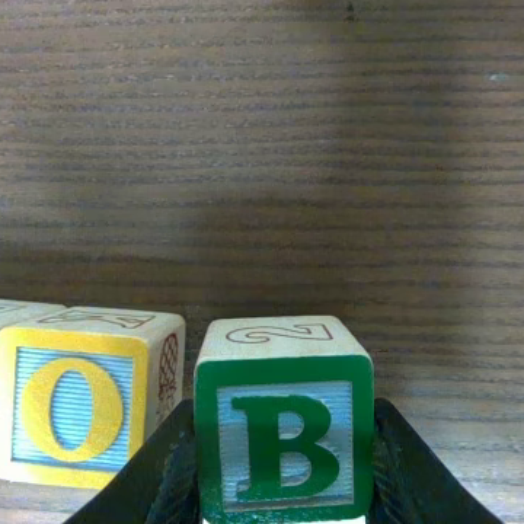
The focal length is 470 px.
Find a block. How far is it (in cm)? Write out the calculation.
Pixel: (283, 368)
Endpoints: (195, 421), (372, 416)
Size in pixels = sqrt((372 - 195)**2 + (421 - 416)**2) = 177 px
Physical size ~ 2.9 cm
Distance = focal length * physical size / size in pixels = 470 * 2.9 / 177 = 7.7 cm
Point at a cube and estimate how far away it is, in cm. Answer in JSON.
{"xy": [89, 366], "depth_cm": 8.7}
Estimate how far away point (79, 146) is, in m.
0.116
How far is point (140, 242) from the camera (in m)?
0.116
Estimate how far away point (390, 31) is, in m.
0.111
